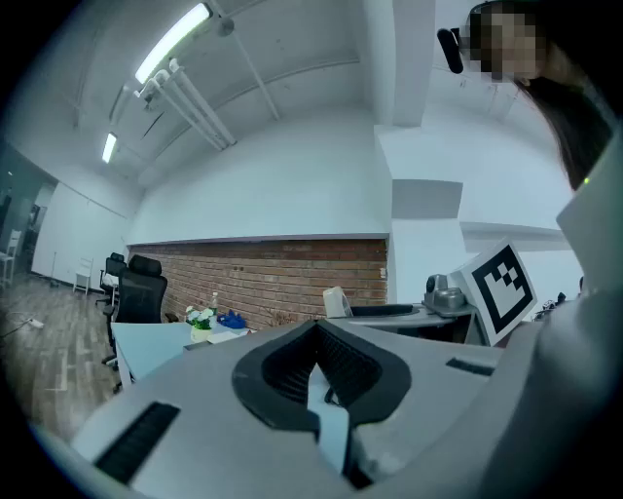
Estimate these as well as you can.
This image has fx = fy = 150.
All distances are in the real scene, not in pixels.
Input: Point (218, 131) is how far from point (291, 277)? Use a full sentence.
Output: The real-world distance between point (291, 277) and point (218, 131) is approximately 2.051 m.
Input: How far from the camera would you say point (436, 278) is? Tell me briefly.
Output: The camera is separated from point (436, 278) by 0.133 m.
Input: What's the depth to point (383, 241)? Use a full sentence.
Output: As far as I can tell, point (383, 241) is 0.906 m from the camera.
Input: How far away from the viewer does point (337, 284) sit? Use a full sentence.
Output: From where the picture was taken, point (337, 284) is about 0.907 m away.
